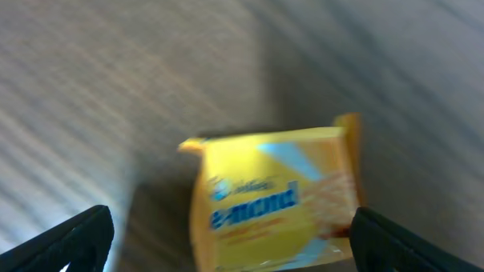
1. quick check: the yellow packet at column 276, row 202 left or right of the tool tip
right
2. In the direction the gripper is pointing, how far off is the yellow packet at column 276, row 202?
0.3in
